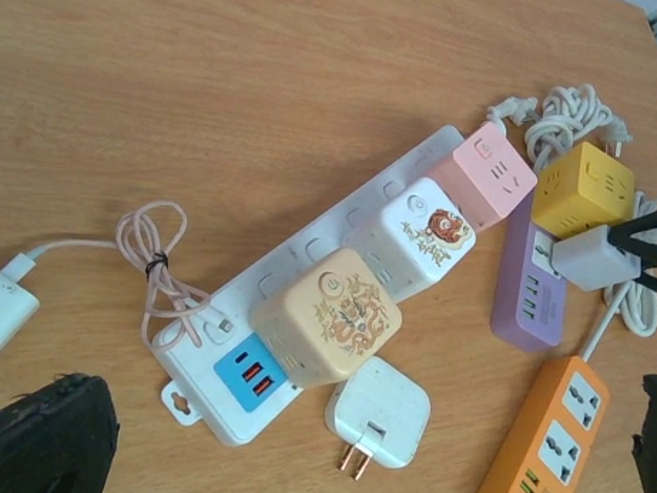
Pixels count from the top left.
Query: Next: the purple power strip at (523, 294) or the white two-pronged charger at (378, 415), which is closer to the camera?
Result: The closer one is the white two-pronged charger.
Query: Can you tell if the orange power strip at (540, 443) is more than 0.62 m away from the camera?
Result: No.
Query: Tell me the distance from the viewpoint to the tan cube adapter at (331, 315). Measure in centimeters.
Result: Somewhere near 29.4 cm.
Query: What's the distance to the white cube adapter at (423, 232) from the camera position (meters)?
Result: Maybe 0.339 m.
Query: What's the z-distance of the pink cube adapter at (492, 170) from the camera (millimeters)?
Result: About 385 mm from the camera.
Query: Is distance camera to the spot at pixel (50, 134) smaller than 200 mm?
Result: No.
